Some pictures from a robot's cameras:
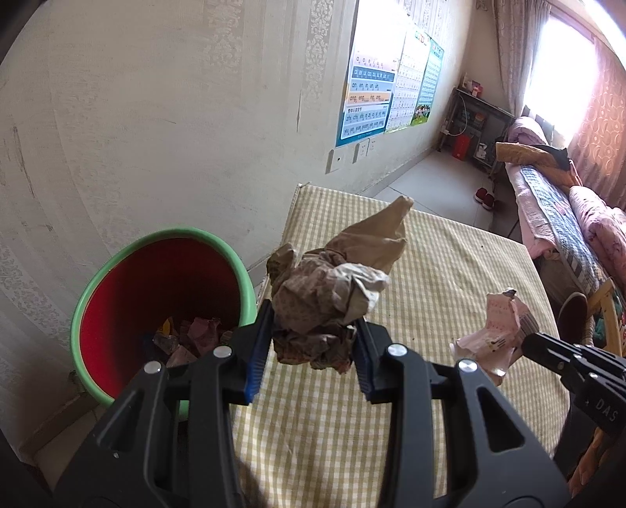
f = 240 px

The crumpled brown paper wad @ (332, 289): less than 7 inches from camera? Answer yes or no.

yes

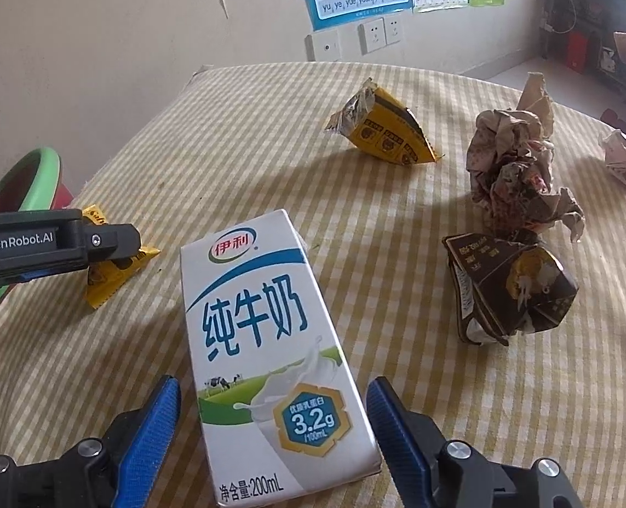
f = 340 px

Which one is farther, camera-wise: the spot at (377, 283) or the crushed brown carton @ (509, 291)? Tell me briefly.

The spot at (377, 283).

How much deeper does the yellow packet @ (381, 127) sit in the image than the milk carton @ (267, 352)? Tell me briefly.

3.7 inches, approximately.

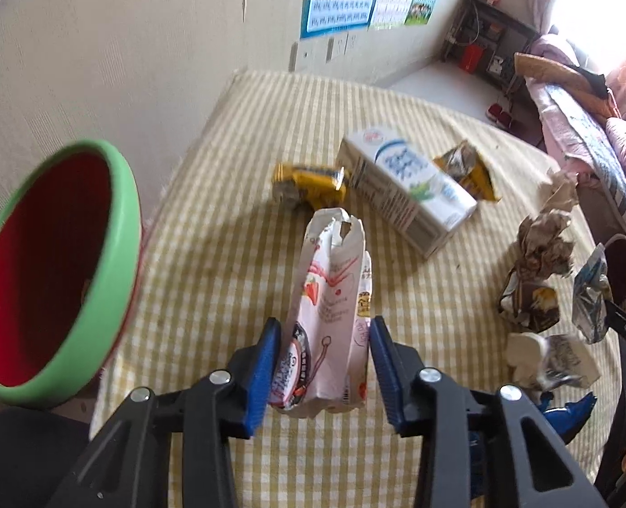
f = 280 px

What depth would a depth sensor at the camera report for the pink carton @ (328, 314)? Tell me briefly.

Roughly 4.6 inches from the viewpoint.

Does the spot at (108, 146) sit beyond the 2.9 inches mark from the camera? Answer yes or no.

yes

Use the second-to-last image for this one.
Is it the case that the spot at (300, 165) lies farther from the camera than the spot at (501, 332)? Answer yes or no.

yes

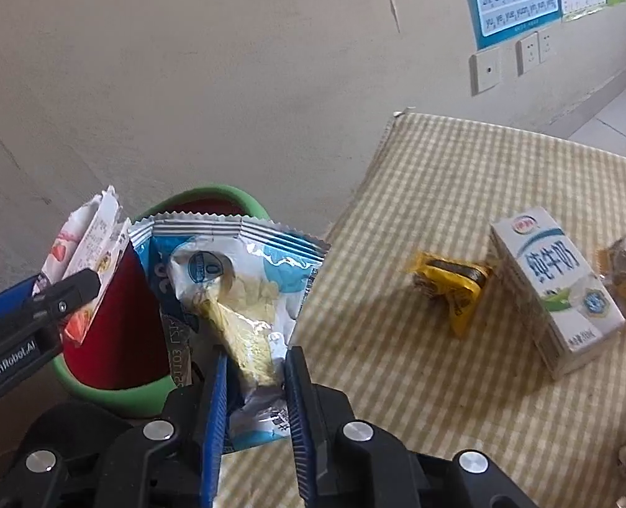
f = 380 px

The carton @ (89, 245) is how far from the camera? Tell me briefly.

8.1 inches.

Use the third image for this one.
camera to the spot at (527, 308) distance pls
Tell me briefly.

About 6.1 inches.

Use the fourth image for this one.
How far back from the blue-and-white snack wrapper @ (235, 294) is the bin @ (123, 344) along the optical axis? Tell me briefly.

The bin @ (123, 344) is farther by 11.4 inches.

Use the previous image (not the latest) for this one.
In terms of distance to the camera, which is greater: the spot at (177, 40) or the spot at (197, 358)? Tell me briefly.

The spot at (177, 40), by depth.

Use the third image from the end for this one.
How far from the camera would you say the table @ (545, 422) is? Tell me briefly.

It's about 4.3 inches away.

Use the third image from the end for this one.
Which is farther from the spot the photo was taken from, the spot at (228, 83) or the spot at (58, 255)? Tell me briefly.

The spot at (228, 83) is the farther one.

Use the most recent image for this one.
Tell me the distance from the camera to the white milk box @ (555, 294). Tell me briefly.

Maybe 8.0 inches.

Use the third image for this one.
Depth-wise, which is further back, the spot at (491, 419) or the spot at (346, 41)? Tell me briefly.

The farther one is the spot at (346, 41).

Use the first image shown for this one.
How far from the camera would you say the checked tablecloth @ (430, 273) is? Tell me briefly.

I'd say 13.0 inches.

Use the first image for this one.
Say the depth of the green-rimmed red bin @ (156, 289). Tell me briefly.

12.5 inches.

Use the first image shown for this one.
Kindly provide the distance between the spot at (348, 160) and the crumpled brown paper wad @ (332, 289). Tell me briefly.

Around 34.8 inches.

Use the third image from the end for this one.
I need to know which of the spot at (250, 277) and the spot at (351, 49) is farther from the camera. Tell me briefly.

The more distant is the spot at (351, 49).

